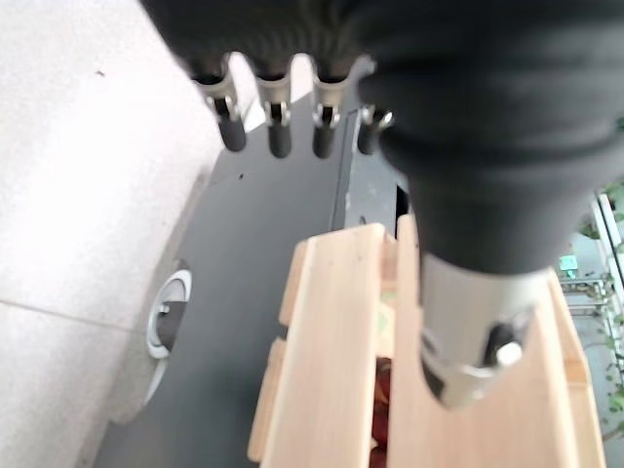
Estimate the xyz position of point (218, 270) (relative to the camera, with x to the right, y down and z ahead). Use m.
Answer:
(-0.131, 0.026, 0.399)

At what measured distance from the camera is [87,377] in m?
0.445

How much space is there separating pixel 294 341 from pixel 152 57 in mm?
764

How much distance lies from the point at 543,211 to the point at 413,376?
93 mm

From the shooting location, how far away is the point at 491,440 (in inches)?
3.99

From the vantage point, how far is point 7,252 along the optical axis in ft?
1.337

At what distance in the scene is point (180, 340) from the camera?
37.8cm

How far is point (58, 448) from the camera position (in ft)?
1.319

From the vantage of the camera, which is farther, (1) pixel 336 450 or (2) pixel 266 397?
(2) pixel 266 397

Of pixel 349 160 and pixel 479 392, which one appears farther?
pixel 349 160

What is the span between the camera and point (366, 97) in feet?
0.213

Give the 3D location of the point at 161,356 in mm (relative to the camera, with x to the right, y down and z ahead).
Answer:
(-225, 152, 437)

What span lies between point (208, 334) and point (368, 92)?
33.8cm

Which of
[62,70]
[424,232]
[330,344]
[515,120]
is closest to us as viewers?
[515,120]

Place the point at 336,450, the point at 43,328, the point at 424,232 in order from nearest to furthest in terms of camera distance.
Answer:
the point at 424,232 → the point at 336,450 → the point at 43,328

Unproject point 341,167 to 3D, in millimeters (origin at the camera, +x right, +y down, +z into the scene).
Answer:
(26, -92, 332)

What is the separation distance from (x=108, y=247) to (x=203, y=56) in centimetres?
53.7

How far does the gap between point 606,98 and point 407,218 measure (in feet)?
0.405

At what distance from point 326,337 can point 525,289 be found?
10.6 centimetres

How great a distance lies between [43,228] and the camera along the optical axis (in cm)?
44.6

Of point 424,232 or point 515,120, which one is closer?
point 515,120

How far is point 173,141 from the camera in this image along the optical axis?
0.654 meters

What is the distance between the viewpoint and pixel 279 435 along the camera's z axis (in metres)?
0.142
